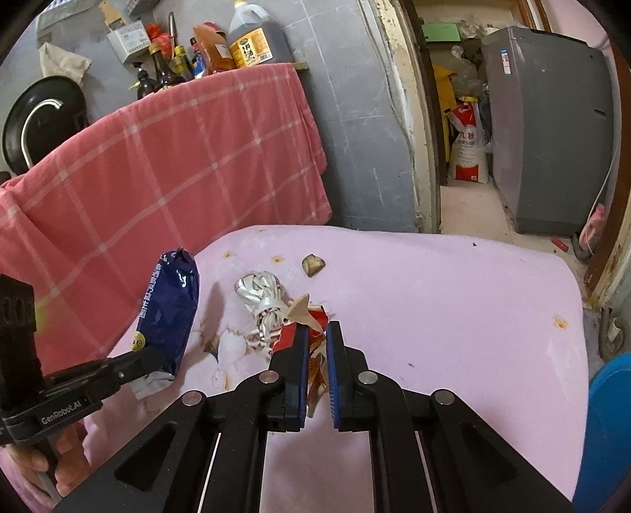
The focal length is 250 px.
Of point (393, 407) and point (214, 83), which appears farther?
point (214, 83)

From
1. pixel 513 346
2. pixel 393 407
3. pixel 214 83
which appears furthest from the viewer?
pixel 214 83

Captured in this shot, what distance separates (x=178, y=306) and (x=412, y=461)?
192 mm

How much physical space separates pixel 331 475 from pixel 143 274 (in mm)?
325

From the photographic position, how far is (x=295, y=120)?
0.47 m

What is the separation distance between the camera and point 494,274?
0.16m

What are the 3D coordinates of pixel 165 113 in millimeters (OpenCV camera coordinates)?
(-198, -191, 246)

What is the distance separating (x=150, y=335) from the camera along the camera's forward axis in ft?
0.51

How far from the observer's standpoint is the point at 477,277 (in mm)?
168

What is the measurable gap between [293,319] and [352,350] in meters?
0.03

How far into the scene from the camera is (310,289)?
220 millimetres

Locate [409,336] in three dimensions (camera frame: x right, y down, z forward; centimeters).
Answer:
(6.2, 5.3, 15.1)

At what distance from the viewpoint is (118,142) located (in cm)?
20.3

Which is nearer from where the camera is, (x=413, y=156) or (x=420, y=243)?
(x=420, y=243)

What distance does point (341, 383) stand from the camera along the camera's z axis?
0.07m

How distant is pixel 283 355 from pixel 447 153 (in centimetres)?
151.0

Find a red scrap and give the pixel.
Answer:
[283, 341]

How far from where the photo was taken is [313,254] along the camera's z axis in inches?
9.64
